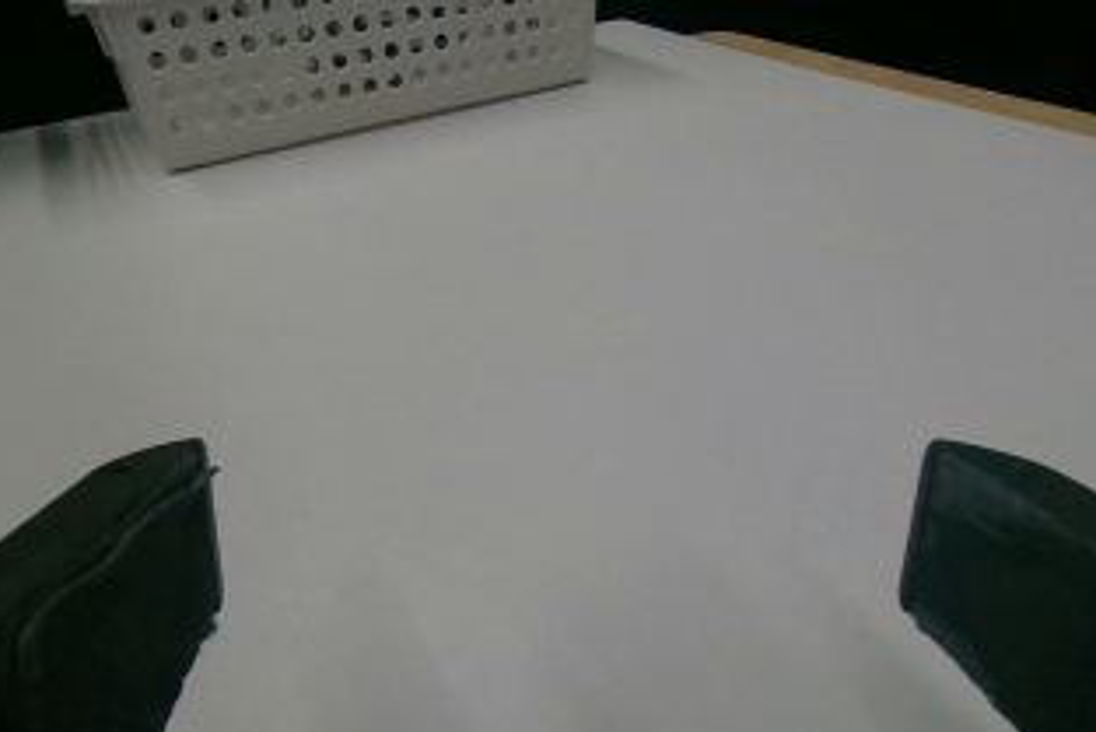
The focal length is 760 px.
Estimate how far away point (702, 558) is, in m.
0.17
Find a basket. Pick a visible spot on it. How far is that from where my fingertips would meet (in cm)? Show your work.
Where the fingertips would meet: at (555, 464), depth ~ 11.2 cm
Basket: at (253, 75), depth ~ 38.8 cm
Ahead = object depth - fingertip depth = 38.8 - 11.2 = 27.6 cm
Right of the fingertips ~ -13.3 cm
Down from the fingertips ~ -18.3 cm
Total distance = sqrt(ahead**2 + right**2 + down**2) = sqrt(27.6**2 + (-13.3)**2 + (-18.3)**2) = 35.7 cm
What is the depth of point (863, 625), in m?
0.15
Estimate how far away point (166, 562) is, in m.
0.08
